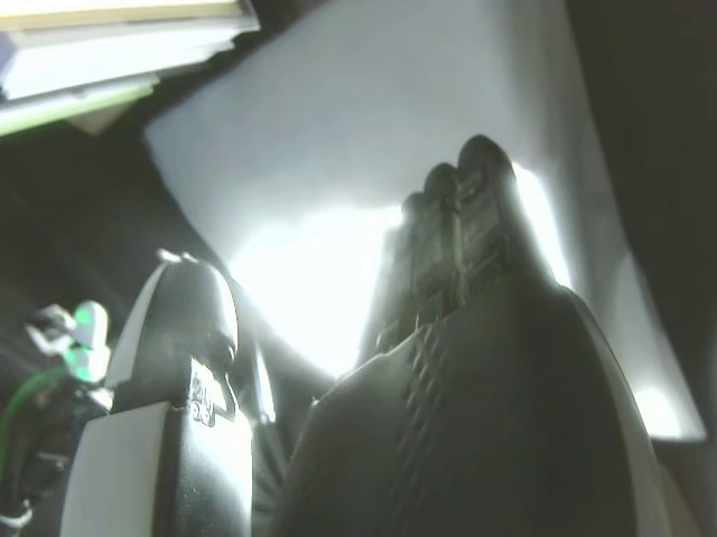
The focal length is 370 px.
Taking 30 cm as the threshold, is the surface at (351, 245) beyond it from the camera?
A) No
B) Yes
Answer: B
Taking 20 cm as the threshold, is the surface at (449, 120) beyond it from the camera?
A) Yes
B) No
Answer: A
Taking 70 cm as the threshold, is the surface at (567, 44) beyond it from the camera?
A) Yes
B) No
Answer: B
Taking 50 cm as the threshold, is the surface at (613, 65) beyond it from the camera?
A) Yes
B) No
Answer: B
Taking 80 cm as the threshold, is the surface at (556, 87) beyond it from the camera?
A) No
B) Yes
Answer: A
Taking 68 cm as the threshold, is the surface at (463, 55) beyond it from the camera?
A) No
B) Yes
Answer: A
